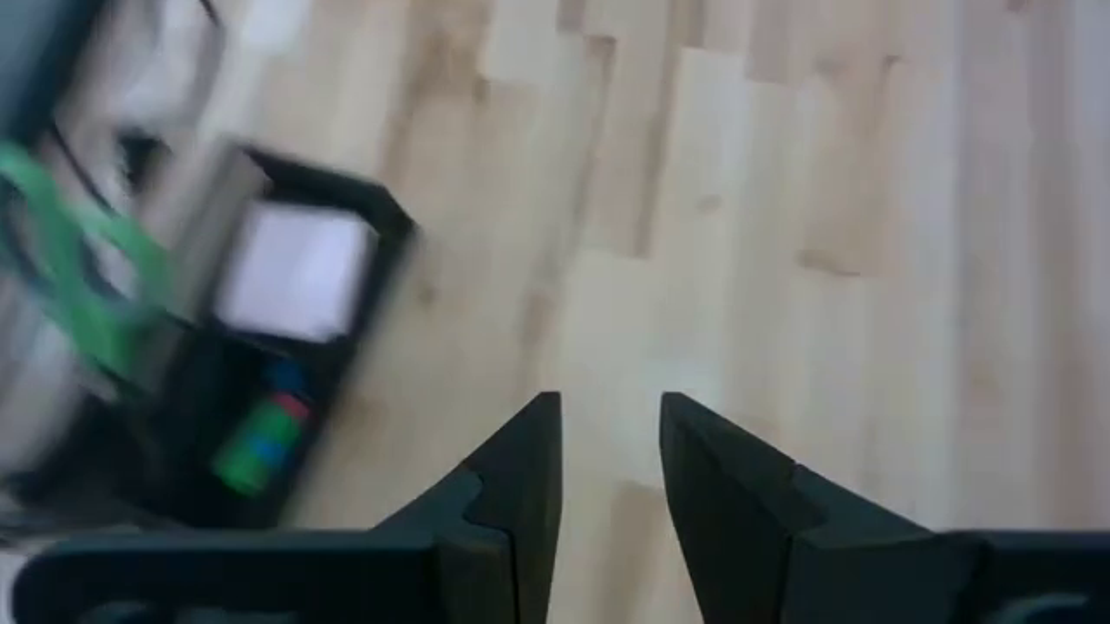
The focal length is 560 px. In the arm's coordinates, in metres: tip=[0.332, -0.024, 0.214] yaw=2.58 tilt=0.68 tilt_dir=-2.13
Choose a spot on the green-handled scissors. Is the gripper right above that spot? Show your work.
Green-handled scissors: at (47, 253)
Going straight down, the gripper lands at: (582, 477)
Error right in the picture ≈ -0.208 m
Error up in the picture ≈ 0.076 m
Picture right, in the arm's axes = (cos(yaw), sin(yaw)) = (cos(2.58), sin(2.58)) = (-0.846, 0.533)
Picture up, in the arm's axes = (-sin(yaw), cos(yaw)) = (-0.533, -0.846)
Move = error right × picture right + error up × picture up = -0.208 × (-0.846, 0.533) + 0.076 × (-0.533, -0.846) = (0.135, -0.175) m
New position = tip + move = (0.332, -0.024) + (0.135, -0.175) = (0.467, -0.199) m
Length of the move = √(0.135² + (-0.175)²) = 0.221 m
Lined up (within 0.02 m)? 0.221 ≥ 0.02, so no
